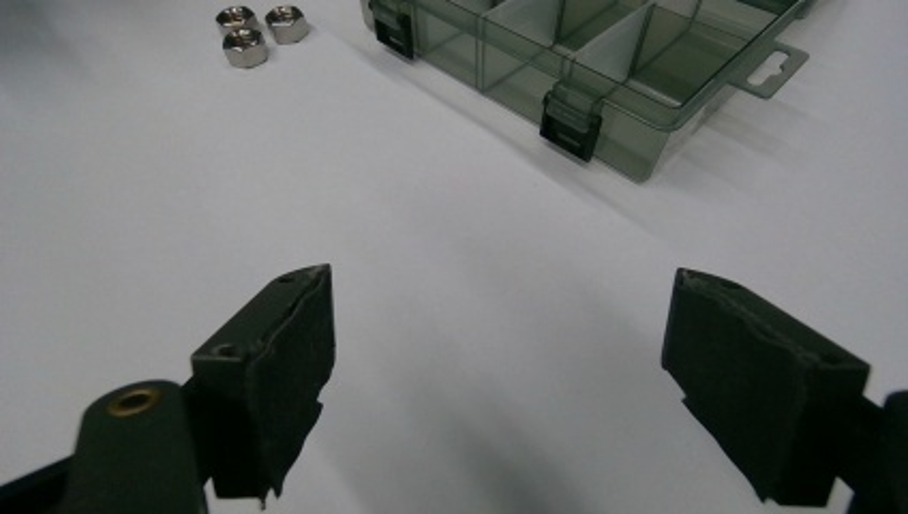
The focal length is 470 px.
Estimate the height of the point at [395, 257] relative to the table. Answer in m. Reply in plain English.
Its height is 0.000 m.

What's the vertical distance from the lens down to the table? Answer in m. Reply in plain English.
The camera is at 0.154 m.

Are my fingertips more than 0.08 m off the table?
No

